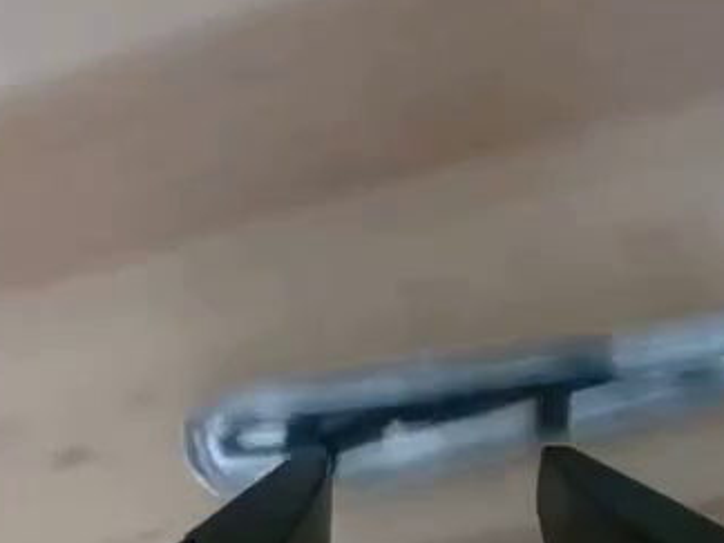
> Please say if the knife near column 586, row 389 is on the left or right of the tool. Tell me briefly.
With the gripper as reference, the knife near column 586, row 389 sits to the right.
